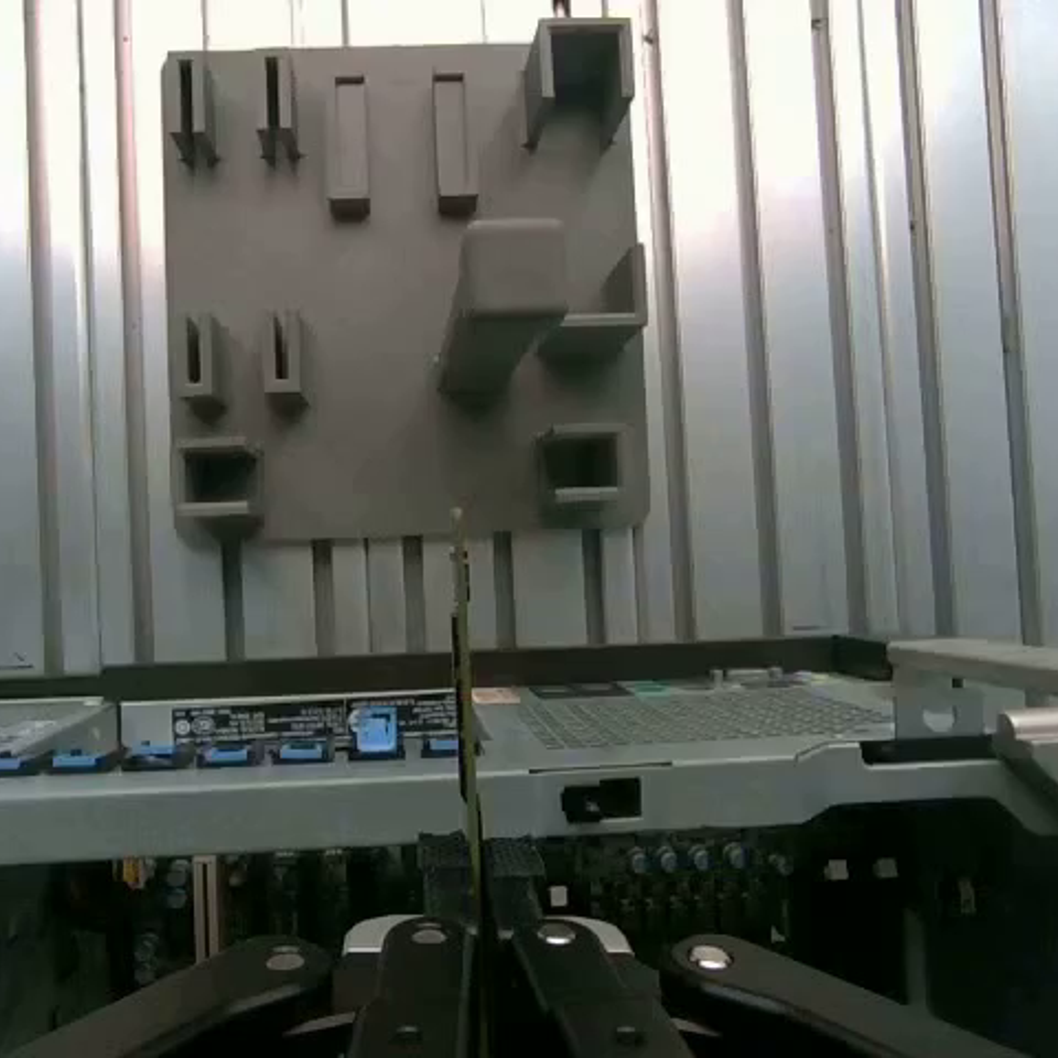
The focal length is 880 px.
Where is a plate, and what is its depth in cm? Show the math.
Position in the image: (380, 287)
Endpoints: (394, 48), (414, 534)
Size in pixels = √((414 − 394)² + (534 − 48)²) = 486 px
True size ≈ 21.6 cm
Depth = focal length × true size ÷ size in pixels = 880 × 21.6 ÷ 486 = 39.1 cm
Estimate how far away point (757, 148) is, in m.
0.395
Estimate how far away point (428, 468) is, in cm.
38.0
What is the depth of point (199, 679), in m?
0.365
